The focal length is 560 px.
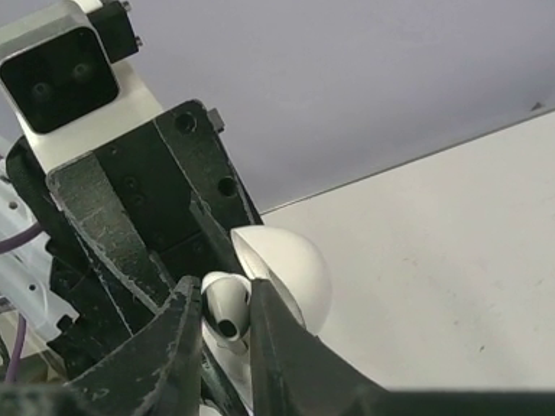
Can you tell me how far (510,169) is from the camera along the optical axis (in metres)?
0.670

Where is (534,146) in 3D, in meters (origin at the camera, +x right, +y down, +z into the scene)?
(0.303, -0.072, 0.691)

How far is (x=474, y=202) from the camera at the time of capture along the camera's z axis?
64.4 cm

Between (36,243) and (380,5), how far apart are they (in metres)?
0.515

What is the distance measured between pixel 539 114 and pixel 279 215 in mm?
361

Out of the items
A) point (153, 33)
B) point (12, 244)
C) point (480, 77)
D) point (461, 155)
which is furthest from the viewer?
point (480, 77)

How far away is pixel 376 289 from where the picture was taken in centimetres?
58.6

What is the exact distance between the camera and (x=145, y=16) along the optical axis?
0.655 m

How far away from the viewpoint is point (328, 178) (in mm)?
834

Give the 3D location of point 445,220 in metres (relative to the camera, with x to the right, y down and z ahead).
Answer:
(0.185, 0.014, 0.637)

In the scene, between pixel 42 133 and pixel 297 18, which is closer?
pixel 42 133

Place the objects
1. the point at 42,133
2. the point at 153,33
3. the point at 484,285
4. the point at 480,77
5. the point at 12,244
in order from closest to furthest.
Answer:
the point at 42,133, the point at 12,244, the point at 484,285, the point at 153,33, the point at 480,77

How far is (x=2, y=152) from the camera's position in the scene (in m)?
0.374

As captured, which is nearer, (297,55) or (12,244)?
(12,244)

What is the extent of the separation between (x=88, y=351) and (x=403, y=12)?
54.1 centimetres

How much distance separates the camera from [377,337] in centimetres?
54.0

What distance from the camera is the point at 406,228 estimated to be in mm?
642

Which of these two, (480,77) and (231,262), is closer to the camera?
(231,262)

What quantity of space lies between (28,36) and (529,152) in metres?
0.615

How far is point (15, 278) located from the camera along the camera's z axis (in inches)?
17.10

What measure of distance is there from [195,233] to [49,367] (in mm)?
490

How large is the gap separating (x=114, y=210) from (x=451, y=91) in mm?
668

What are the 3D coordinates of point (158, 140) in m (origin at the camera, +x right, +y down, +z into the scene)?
(-0.049, -0.028, 0.229)
